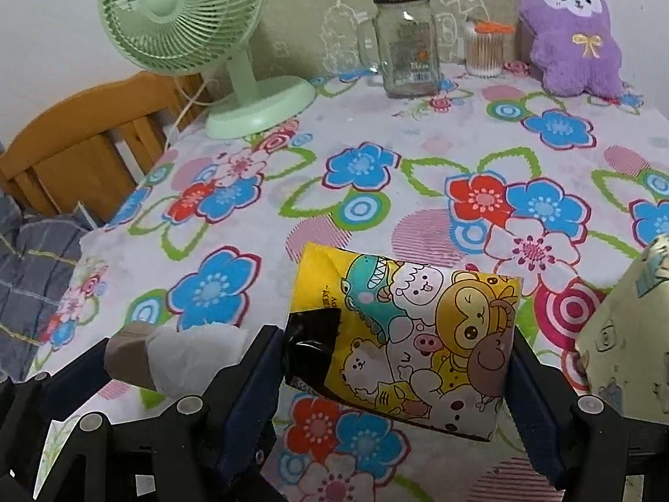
If I'm facing the camera, should I look to my left or right of the purple plush toy to find the yellow cartoon pouch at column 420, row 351? right
If someone pokes the right side of the yellow cartoon pouch from the camera's perspective, does it slide closer or farther with respect to the purple plush toy? farther
When painting this scene from back to front, would the purple plush toy be painted after the yellow cartoon pouch? no
If the yellow cartoon pouch and the purple plush toy swapped places, would the yellow cartoon pouch look bigger to the camera afterward? no
Which of the yellow cartoon pouch or the purple plush toy would be the wrong answer to 'which is bigger in real life?' the yellow cartoon pouch
